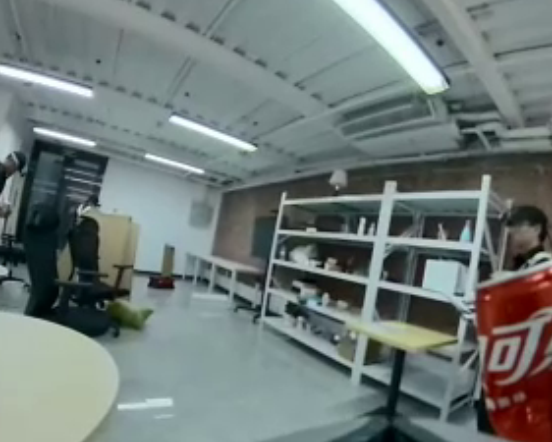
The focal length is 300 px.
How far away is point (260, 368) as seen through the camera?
102.57 inches

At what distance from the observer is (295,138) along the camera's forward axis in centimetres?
441.7

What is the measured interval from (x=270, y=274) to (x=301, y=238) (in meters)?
0.646

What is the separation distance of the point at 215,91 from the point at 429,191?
8.897 feet

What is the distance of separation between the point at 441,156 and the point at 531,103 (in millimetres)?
1035

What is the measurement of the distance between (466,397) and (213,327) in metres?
3.075

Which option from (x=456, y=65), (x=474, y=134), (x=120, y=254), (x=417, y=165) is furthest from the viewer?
(x=120, y=254)

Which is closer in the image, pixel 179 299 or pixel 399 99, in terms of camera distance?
pixel 399 99

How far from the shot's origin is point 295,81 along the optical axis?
9.737 ft

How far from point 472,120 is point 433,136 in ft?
1.382

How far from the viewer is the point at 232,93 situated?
3527mm

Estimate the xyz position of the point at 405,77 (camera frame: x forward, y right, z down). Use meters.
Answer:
(2.348, 1.044, -1.307)

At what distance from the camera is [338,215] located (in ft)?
12.493

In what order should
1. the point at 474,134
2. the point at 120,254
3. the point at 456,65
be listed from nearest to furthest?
the point at 456,65, the point at 474,134, the point at 120,254

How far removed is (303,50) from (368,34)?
61.5 cm

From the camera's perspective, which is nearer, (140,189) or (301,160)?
(301,160)

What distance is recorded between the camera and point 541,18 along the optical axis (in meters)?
1.162

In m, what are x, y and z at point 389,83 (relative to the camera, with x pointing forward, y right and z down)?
(2.502, 0.957, -1.298)

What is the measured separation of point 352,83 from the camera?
270.9cm

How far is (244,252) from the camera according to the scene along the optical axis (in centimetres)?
604.2

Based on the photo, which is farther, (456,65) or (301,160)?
(301,160)

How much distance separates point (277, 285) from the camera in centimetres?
440.4

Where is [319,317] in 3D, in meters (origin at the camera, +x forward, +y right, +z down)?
(3.573, 0.502, 1.204)
